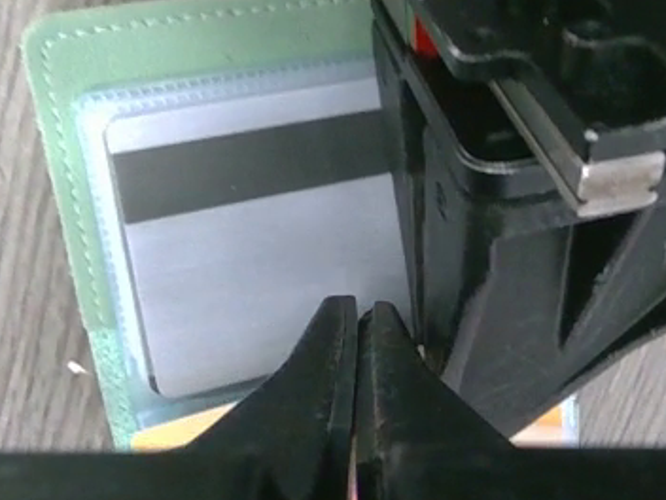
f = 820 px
How much farther the surface at (101, 296) is than the surface at (661, 269) from the camera: 3 cm.
Of the pair the surface at (248, 218) and the surface at (362, 440), the one farther out is the surface at (248, 218).
The surface at (368, 252) is at a depth of 16 cm.
The range from the camera to the surface at (108, 266) is 15 cm.
The 3D distance between the surface at (368, 252) and the surface at (101, 296) comes to 5 cm.
The surface at (125, 141) lies at roughly 14 cm from the camera.
